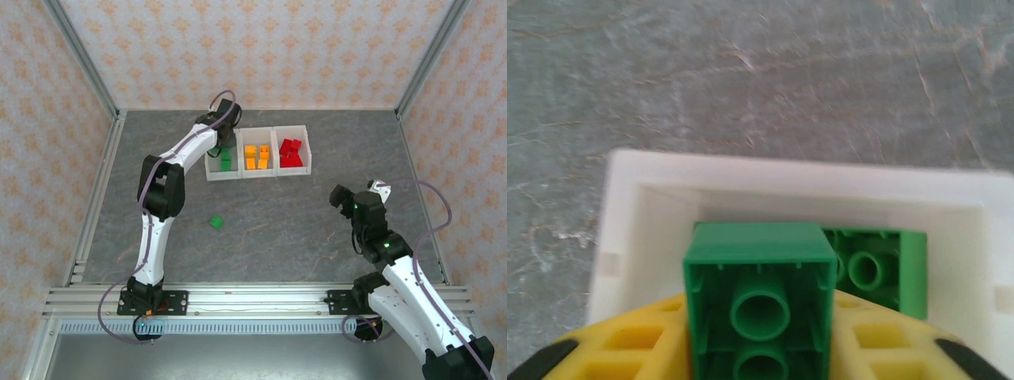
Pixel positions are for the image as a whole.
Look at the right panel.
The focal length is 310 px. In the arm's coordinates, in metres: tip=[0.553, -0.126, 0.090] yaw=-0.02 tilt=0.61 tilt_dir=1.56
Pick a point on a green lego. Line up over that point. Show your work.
Green lego: pixel (759, 293)
Spot straight below the gripper: (760, 306)
Gap right in the image ≈ 0.001 m
Gap up in the image ≈ 0.009 m
Image right, in the arm's axes = (cos(yaw), sin(yaw)) = (cos(-0.02), sin(-0.02)) = (1.000, -0.020)
Image up, in the arm's axes = (-sin(yaw), cos(yaw)) = (0.020, 1.000)
Move = gap right × image right + gap up × image up = 0.001 × (1.000, -0.020) + 0.009 × (0.020, 1.000) = (0.001, 0.009) m
Goal = tip + move = (0.553, -0.126) + (0.001, 0.009) = (0.554, -0.117) m
Distance to move = √(0.001² + 0.009²) = 0.009 m
Lined up already (within 0.02 m)? 0.009 < 0.02, so yes
